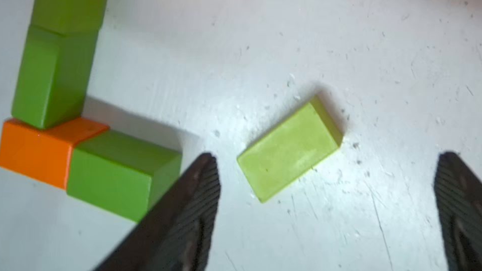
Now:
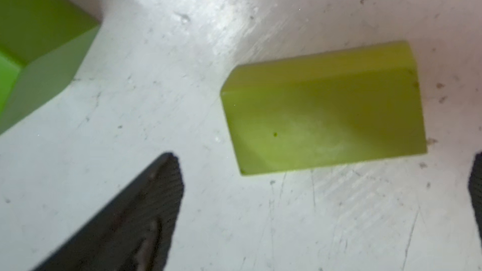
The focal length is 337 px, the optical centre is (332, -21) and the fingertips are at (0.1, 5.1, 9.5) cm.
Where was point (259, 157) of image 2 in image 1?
[264, 187]
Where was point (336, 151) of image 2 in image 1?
[298, 165]
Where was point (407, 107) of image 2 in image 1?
[318, 125]
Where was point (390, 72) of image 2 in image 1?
[307, 109]
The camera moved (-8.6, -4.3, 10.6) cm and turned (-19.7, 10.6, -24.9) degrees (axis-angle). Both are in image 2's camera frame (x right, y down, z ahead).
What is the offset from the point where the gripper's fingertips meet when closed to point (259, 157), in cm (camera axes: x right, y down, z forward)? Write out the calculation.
In image 1: (264, 187)
Lens distortion: small
Corrected for the turn = (264, 187) rotated by (19.7, -10.6, 24.9) degrees = (154, 6)
Parallax in y = 6 - 157 = -151 px
Pixels from centre = 6 - (-21) = 27 px
Depth = (focal length * move down - pixels from centre * move ahead) / parallax = (337 * (-4.3) - 27 * 10.6) / (-151) = (-1449.1 - 286.2) / (-151) = -1735.3 / (-151) = 11.5 cm
Right of the camera ~ -2.5 cm
Down from the camera ~ 5.7 cm
Offset = (right, down, depth) - fingertips = (-2.5, 5.7, 11.5) - (0.1, 5.1, 9.5) = (-2.6, 0.6, 2.0) cm
Is that point where the fingertips would close? maybe
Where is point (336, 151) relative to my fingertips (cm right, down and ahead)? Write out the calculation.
In image 1: (298, 165)
Lens distortion: small
Corrected for the turn = (298, 165) rotated by (19.7, -10.6, 24.9) degrees = (193, 1)
Parallax in y = 1 - 151 = -150 px
Pixels from centre = 1 - (-21) = 22 px
Depth = (focal length * move down - pixels from centre * move ahead) / parallax = (337 * (-4.3) - 22 * 10.6) / (-150) = (-1449.1 - 233.2) / (-150) = -1682.3 / (-150) = 11.2 cm
Right of the camera ~ 0.1 cm
Down from the camera ~ 5.3 cm
Offset = (right, down, depth) - fingertips = (0.1, 5.3, 11.2) - (0.1, 5.1, 9.5) = (0.0, 0.2, 1.7) cm
Is that point where the fingertips would close? maybe
